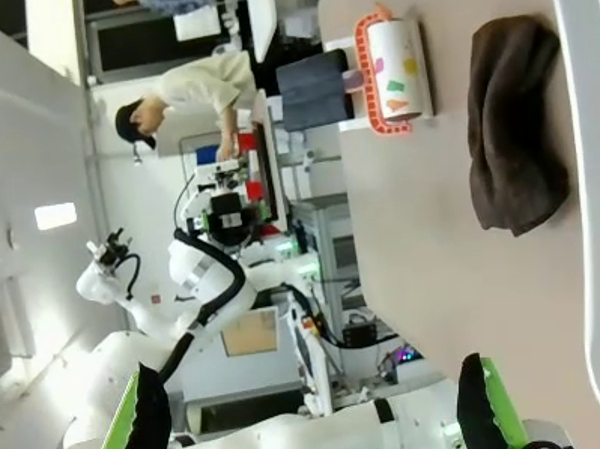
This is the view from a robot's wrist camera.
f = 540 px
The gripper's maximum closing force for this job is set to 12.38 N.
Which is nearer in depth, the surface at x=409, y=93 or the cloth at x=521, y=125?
The cloth at x=521, y=125
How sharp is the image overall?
Somewhat soft and blurry
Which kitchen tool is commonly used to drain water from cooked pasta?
A colander
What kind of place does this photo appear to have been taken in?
It appears to be an indoor robotics lab or workshop.
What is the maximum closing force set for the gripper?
The maximum closing force is set to 12.38 N.
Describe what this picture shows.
A sideways view of a robotics lab shows a tabletop with a crumpled dark brown cloth and a patterned roll in an orange-edged holder, with white robot arms and a person in a dark cap beyond.
